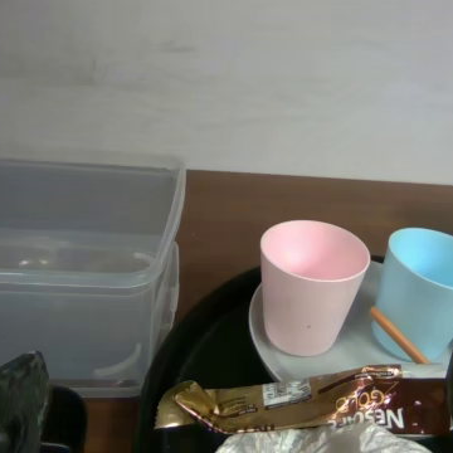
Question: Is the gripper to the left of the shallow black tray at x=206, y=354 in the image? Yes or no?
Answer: no

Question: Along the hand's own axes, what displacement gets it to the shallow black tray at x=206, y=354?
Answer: Move the gripper 3.3 cm left, 15.1 cm down and 16.6 cm forward.

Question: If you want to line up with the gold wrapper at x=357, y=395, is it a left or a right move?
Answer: Right!

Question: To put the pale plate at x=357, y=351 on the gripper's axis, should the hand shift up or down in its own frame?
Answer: For pointing at the pale plate at x=357, y=351, the required vertical shift in the gripper's frame is down.

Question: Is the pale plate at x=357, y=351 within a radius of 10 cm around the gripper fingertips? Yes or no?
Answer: no

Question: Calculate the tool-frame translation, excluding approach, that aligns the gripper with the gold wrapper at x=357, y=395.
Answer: To center the gold wrapper at x=357, y=395 on the tool axis, the gripper moves 6.1 cm right and 11.6 cm down.

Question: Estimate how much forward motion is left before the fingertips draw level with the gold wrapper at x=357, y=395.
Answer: Around 9.6 cm to go.

